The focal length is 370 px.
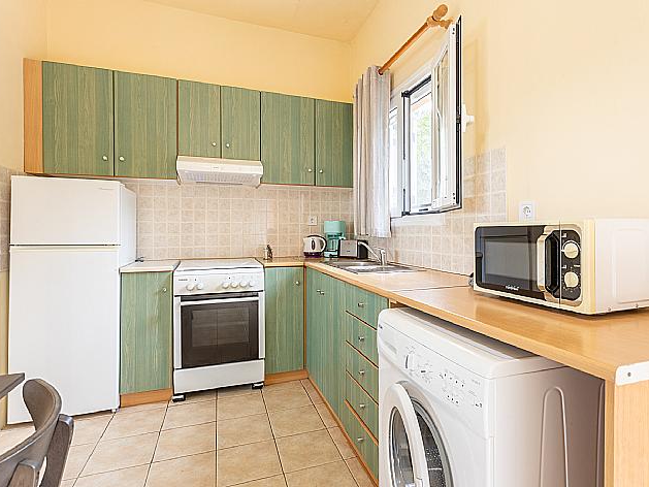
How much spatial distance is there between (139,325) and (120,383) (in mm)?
379

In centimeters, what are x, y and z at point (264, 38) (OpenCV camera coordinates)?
(-52, -180, 328)

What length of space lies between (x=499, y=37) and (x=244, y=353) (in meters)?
2.40

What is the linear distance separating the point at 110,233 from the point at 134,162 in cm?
60

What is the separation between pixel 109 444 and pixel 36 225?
1301 millimetres

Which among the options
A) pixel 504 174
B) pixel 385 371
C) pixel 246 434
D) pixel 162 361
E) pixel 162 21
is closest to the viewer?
pixel 385 371

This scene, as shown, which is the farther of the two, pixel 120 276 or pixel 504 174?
pixel 120 276

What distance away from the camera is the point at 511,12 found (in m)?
1.61

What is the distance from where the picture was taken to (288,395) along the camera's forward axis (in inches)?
102

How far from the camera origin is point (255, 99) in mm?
2926

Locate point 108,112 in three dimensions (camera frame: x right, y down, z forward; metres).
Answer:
(-1.47, -0.89, 2.58)

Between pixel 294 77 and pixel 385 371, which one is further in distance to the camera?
pixel 294 77

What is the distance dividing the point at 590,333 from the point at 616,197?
0.60 m

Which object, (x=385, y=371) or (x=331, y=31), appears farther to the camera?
(x=331, y=31)

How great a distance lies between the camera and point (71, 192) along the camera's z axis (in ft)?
7.41

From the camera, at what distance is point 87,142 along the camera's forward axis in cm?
254

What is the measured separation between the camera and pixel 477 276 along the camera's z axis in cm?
138

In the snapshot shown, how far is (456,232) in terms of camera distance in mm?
2020

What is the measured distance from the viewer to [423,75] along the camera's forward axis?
231cm

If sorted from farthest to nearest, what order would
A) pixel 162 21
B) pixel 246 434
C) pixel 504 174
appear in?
pixel 162 21
pixel 246 434
pixel 504 174

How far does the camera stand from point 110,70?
8.45ft

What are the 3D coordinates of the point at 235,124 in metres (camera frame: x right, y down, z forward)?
(-0.68, -0.92, 2.88)

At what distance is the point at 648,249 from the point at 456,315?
563mm
